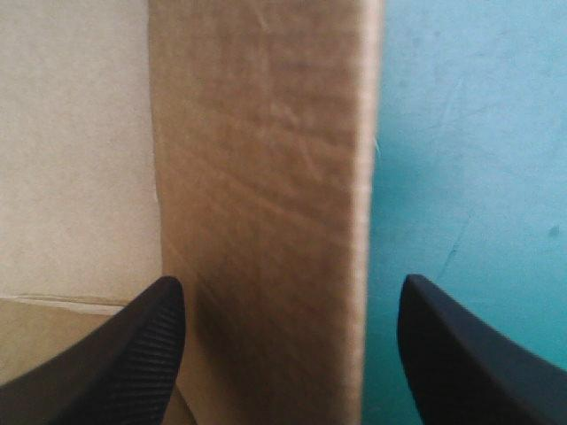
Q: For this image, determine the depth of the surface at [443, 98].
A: approx. 15.7 centimetres
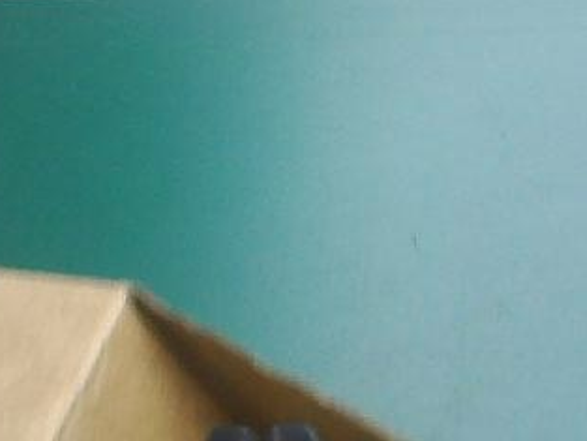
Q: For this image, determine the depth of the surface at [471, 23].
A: approx. 59.9 centimetres
